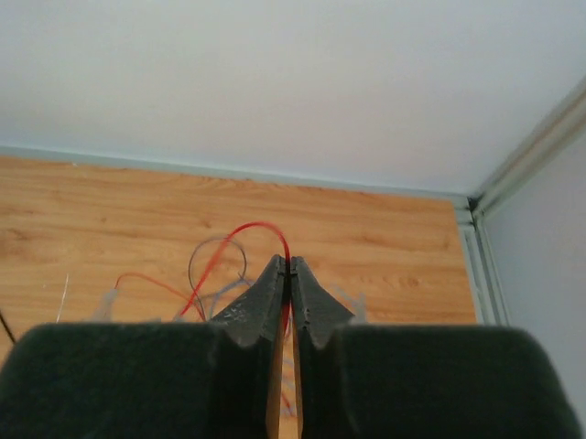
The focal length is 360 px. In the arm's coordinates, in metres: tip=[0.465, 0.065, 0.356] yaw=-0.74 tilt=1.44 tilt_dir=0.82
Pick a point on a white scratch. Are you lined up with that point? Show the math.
White scratch: pixel (68, 273)
Spot straight below the gripper: (260, 382)
Gap right in the image ≈ -0.265 m
Gap up in the image ≈ 0.127 m
Image right, in the arm's axes = (cos(yaw), sin(yaw)) = (cos(-0.74), sin(-0.74)) = (0.738, -0.674)
Image up, in the arm's axes = (-sin(yaw), cos(yaw)) = (0.674, 0.738)
Move = gap right × image right + gap up × image up = -0.265 × (0.738, -0.674) + 0.127 × (0.674, 0.738) = (-0.110, 0.272) m
Target = tip + move = (0.465, 0.065) + (-0.110, 0.272) = (0.355, 0.337) m
Distance to move = √((-0.110)² + 0.272²) = 0.293 m
Lined up (within 0.02 m)? 0.293 ≥ 0.02, so no
